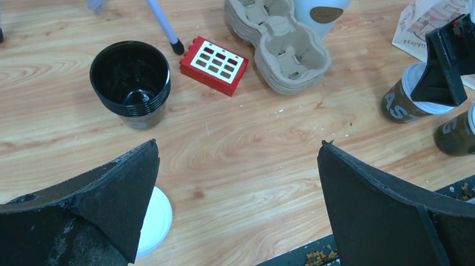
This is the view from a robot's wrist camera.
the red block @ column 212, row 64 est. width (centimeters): 6.9
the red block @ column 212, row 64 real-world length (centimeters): 9.8
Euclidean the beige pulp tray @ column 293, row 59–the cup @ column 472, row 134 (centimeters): 31.1
